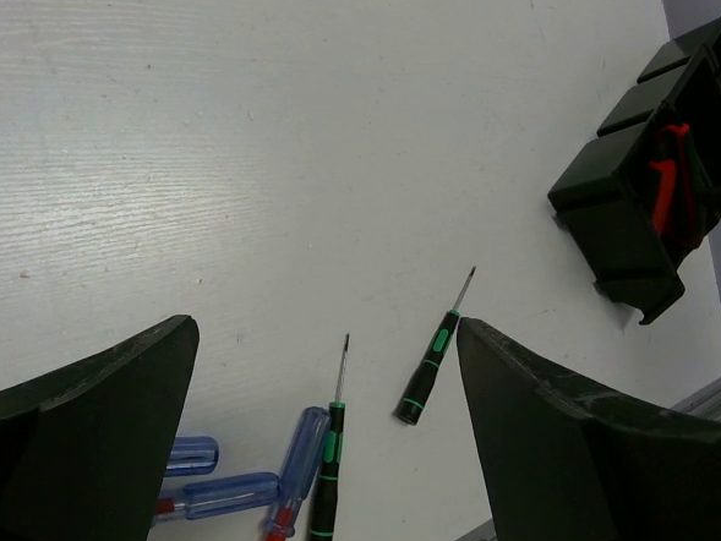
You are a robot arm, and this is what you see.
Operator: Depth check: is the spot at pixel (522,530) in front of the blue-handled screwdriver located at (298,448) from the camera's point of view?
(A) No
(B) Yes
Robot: B
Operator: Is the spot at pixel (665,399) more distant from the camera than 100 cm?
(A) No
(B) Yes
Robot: A
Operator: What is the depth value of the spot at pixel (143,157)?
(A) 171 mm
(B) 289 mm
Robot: B
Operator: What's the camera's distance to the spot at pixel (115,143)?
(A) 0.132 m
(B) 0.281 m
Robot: B
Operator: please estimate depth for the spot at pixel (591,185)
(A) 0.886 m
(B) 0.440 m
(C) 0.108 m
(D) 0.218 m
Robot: B
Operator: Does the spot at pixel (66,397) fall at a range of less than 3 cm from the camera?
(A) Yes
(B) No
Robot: B
